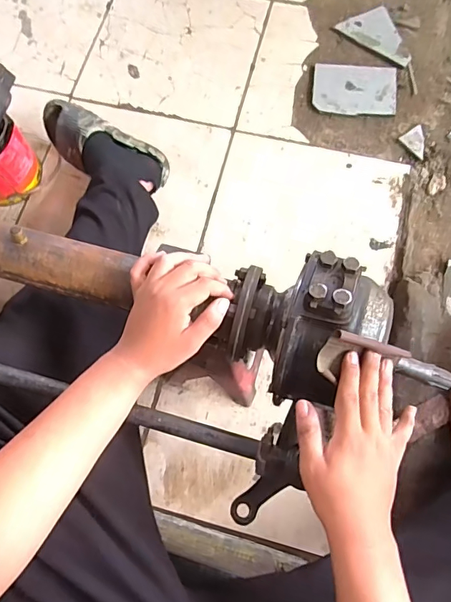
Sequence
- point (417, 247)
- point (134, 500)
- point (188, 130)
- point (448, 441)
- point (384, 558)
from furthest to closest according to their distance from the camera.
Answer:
point (188, 130) → point (417, 247) → point (448, 441) → point (134, 500) → point (384, 558)

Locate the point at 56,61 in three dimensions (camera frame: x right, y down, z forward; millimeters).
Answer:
(-412, -581, 1057)

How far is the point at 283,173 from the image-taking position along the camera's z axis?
3.116ft

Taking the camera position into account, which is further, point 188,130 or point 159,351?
point 188,130

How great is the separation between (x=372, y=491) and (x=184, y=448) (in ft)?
1.474

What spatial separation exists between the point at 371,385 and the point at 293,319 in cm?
10.5

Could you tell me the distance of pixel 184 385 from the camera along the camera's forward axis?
0.831 m

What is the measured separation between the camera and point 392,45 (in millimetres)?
1020

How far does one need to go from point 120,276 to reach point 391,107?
2.517 feet

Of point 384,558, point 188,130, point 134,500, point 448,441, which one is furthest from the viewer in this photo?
point 188,130

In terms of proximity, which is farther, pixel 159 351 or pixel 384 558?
pixel 159 351

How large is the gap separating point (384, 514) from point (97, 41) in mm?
1158

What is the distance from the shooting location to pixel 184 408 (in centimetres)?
81.7

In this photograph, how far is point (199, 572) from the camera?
21.18 inches

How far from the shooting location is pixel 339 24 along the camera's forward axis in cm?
104.6

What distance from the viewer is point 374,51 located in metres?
1.023

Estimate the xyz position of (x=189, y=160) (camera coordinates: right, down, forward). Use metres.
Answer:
(-0.081, -0.316, 0.977)

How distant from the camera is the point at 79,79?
40.93 inches

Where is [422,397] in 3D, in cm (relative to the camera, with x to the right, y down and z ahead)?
(35.5, 17.4, 78.4)

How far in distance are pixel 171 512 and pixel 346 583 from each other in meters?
0.448

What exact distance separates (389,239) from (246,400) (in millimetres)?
441

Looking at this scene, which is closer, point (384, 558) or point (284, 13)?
point (384, 558)

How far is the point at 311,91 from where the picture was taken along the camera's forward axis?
100.4 centimetres
